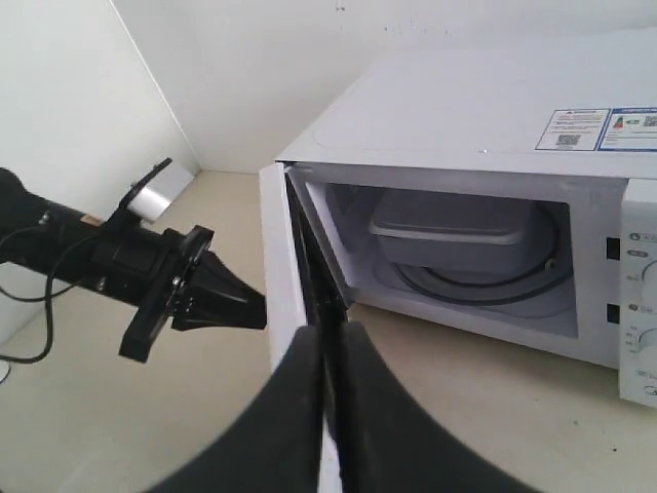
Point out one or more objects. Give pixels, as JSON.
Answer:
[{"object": "glass turntable", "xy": [482, 282]}]

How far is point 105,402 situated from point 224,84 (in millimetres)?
585

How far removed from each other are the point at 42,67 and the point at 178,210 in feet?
1.208

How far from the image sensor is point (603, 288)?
0.449 m

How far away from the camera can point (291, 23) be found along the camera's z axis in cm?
78.8

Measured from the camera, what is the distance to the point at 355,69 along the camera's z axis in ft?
2.574

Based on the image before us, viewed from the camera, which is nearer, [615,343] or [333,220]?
[615,343]

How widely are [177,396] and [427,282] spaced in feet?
1.218

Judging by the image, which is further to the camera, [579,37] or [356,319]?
[356,319]

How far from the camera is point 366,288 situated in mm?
659

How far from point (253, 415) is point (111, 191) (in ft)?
3.485

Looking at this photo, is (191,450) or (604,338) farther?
(191,450)

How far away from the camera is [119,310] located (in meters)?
0.892

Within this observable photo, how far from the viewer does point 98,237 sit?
454 millimetres

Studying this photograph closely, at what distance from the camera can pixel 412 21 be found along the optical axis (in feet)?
2.249

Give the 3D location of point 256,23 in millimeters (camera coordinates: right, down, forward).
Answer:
(-114, -326, 824)

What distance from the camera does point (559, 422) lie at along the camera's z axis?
50.5 centimetres

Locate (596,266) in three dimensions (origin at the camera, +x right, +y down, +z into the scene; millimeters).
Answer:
(230, 36, 435)
